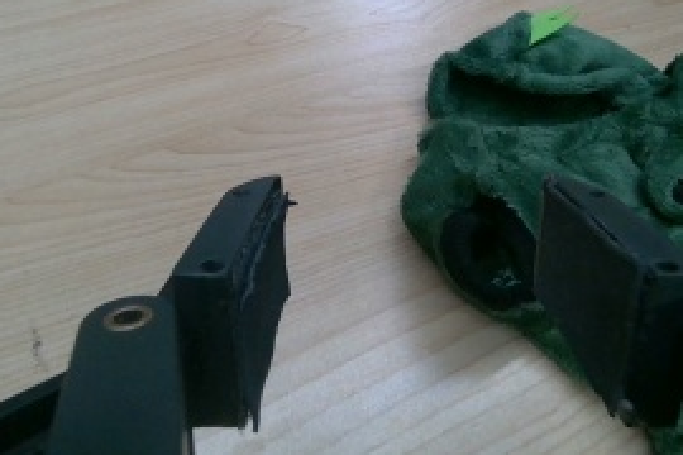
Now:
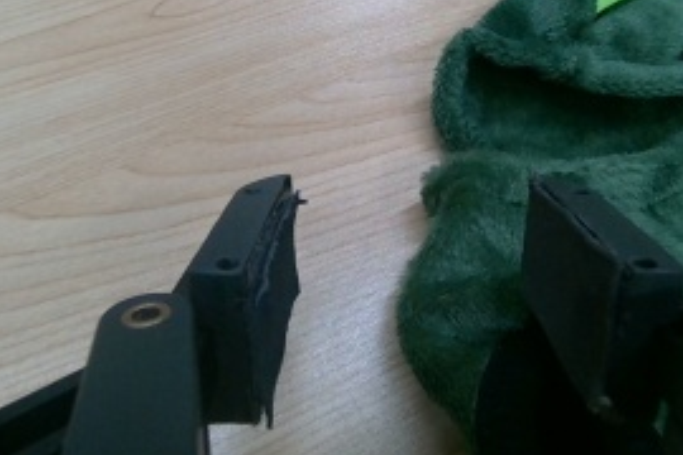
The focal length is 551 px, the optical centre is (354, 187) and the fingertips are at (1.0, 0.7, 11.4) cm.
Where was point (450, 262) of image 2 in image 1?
[433, 176]
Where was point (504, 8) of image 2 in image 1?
[474, 43]
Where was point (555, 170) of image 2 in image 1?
[498, 131]
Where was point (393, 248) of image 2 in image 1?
[399, 179]
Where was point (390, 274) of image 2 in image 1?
[397, 189]
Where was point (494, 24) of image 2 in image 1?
[466, 50]
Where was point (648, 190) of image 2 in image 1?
[557, 147]
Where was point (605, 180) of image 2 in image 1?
[529, 138]
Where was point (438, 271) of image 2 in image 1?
[426, 181]
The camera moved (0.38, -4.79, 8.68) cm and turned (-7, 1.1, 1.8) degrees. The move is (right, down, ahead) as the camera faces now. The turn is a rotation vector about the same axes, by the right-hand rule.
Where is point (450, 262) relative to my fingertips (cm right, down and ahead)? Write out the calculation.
Same point in image 1: (433, 176)
Lens distortion: small
Without the rotation = (433, 176) rotated by (7, -1.1, -1.8) degrees = (422, 106)
Parallax in y = 106 - 262 = -156 px
Pixels from centre = 106 - 187 = -81 px
Depth = (focal length * move down - pixels from centre * move ahead) / parallax = (551 * (-4.79) - (-81) * 8.68) / (-156) = (-2639.29 - (-703.08)) / (-156) = -1936.21 / (-156) = 12.4 cm
Right of the camera = (x - centre x) * depth / focal length = (450 - 354) * 12.4 / 551 = 2.2 cm
Down from the camera = (y - centre y) * depth / focal length = (262 - 187) * 12.4 / 551 = 1.7 cm
From the fingertips = (right, down, depth) - fingertips = (2.2, 1.7, 12.4) - (1.0, 0.7, 11.4) = (1.2, 1.0, 1.0) cm
Between the fingers? maybe
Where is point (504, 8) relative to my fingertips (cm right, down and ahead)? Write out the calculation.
Same point in image 1: (474, 43)
Lens distortion: small
Without the rotation = (474, 43) rotated by (7, -1.1, -1.8) degrees = (462, -35)
Parallax in y = -35 - 8 = -43 px
Pixels from centre = -35 - 187 = -222 px
Depth = (focal length * move down - pixels from centre * move ahead) / parallax = (551 * (-4.79) - (-222) * 8.68) / (-43) = (-2639.29 - (-1926.96)) / (-43) = -712.33 / (-43) = 16.6 cm
Right of the camera = (x - centre x) * depth / focal length = (504 - 354) * 16.6 / 551 = 4.5 cm
Down from the camera = (y - centre y) * depth / focal length = (8 - 187) * 16.6 / 551 = -5.4 cm
From the fingertips = (right, down, depth) - fingertips = (4.5, -5.4, 16.6) - (1.0, 0.7, 11.4) = (3.5, -6.1, 5.2) cm
Between the fingers? no
